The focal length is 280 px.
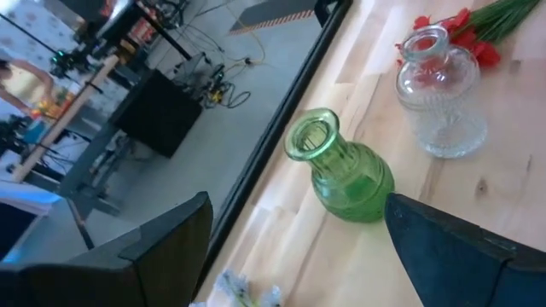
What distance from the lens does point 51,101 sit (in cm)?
247.6

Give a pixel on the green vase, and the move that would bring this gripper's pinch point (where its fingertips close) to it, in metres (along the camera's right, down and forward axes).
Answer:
(342, 178), offset (0.049, 0.001, 0.134)

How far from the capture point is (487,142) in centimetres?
26.5

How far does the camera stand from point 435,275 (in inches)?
3.08

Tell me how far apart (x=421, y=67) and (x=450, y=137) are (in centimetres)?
7.9

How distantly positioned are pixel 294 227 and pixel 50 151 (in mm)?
2961

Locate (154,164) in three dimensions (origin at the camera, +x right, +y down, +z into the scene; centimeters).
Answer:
(-119.8, 7.9, 274.0)

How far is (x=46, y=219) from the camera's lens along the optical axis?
12.613ft

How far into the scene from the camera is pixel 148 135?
7.987 feet

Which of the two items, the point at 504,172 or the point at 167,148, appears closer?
the point at 504,172

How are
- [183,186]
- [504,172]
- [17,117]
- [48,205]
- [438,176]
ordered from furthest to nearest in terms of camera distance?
1. [48,205]
2. [17,117]
3. [183,186]
4. [438,176]
5. [504,172]

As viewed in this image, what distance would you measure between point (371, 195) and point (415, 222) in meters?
0.171

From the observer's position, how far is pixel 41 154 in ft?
7.228

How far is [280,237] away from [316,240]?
2.11 inches

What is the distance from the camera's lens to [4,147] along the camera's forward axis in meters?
2.334

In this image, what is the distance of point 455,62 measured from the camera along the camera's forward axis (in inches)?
8.66

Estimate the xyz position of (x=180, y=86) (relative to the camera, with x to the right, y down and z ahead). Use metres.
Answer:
(-1.085, -0.796, 3.151)

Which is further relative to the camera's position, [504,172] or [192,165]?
[192,165]
